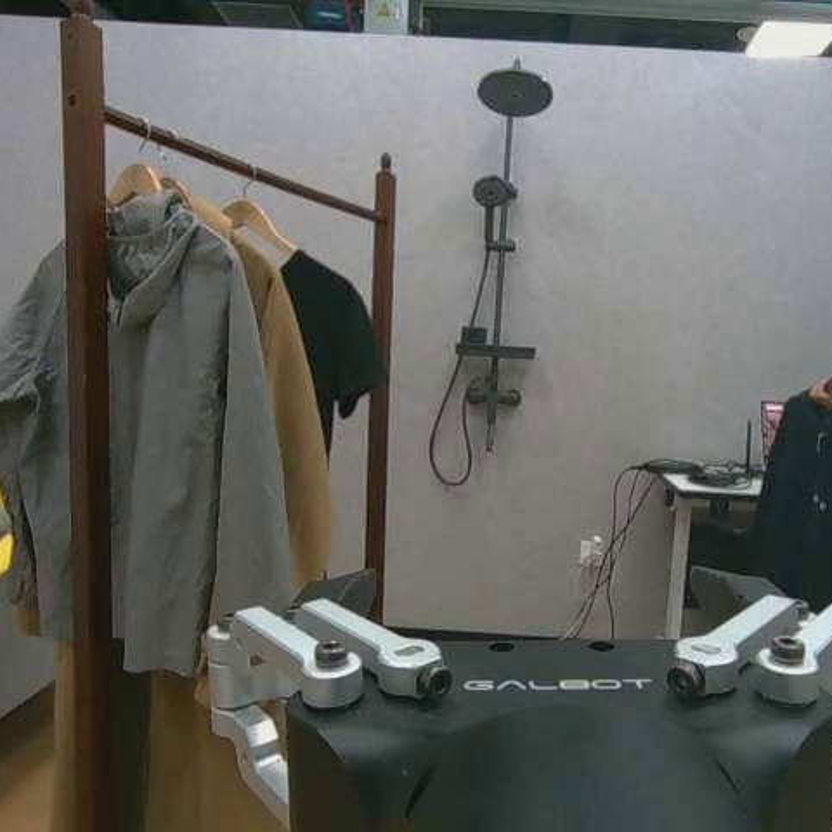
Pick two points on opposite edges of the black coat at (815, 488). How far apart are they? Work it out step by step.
Real size: about 48.7 cm
Edges: (809, 600), (821, 406)
Apparent size = sqrt((821 - 809)^2 + (600 - 406)^2) = 194 px
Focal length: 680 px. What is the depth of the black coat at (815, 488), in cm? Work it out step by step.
Distance from the camera = focal length * real size / apparent size = 680 * 48.7 / 194 = 170.7 cm
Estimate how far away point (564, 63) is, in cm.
239.4
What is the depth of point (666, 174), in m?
2.42
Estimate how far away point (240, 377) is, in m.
0.92
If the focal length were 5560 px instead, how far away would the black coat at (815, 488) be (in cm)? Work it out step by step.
Distance from the camera = focal length * real size / apparent size = 5560 * 48.7 / 194 = 1395.7 cm
